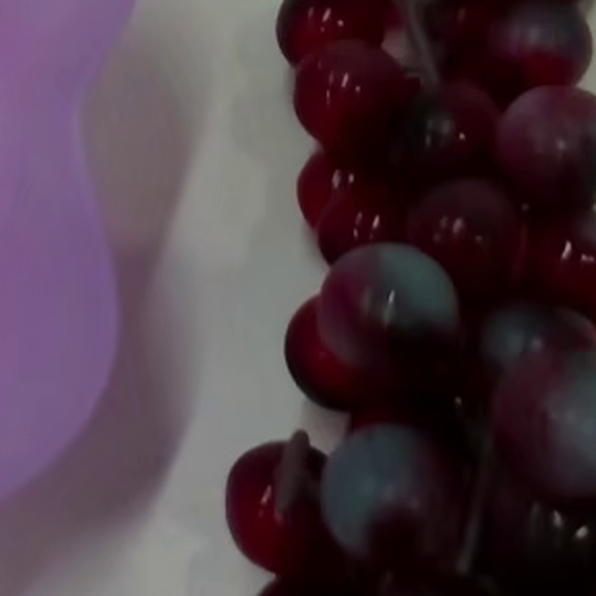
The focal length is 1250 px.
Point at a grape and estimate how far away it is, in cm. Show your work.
Location: (495, 185)
Edge pixels: (428, 191), (509, 265)
Size in the image = sqrt((509 - 428)**2 + (265 - 191)**2) = 110 px
Real size ~ 1.6 cm
Distance = focal length * real size / size in the image = 1250 * 1.6 / 110 = 18.2 cm
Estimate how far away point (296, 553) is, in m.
0.182
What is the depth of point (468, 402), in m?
0.180
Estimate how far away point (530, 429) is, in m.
0.162
